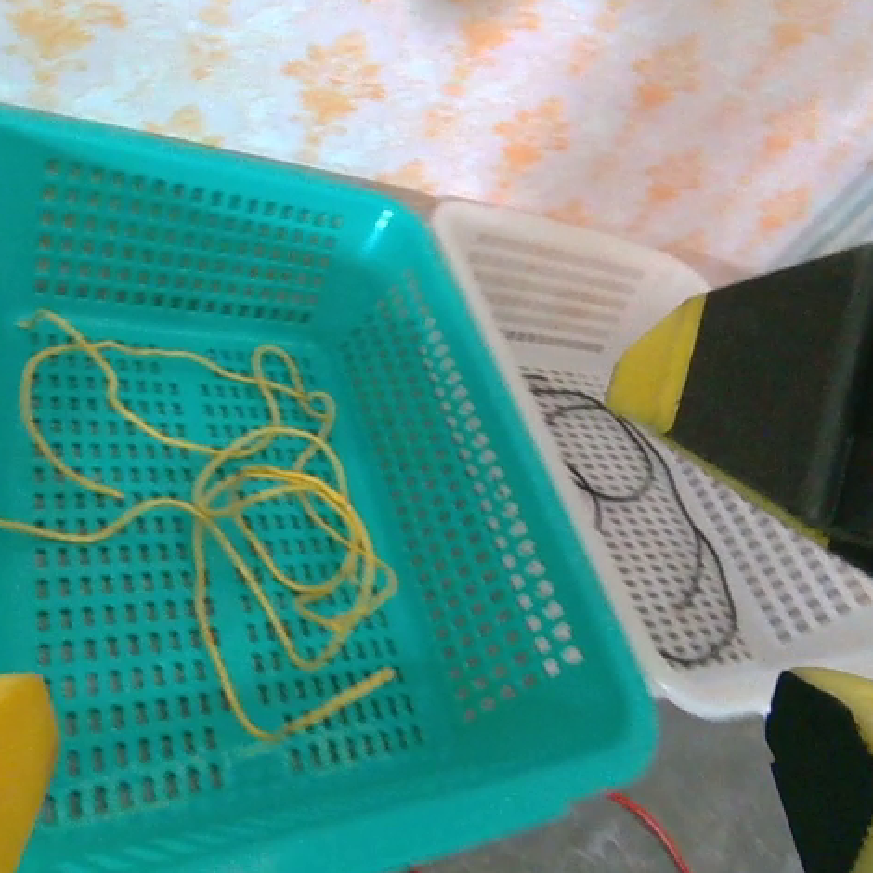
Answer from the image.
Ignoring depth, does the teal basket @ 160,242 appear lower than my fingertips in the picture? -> no
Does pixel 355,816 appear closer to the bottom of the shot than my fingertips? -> yes
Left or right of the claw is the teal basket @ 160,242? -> left
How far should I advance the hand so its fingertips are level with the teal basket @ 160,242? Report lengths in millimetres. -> 347
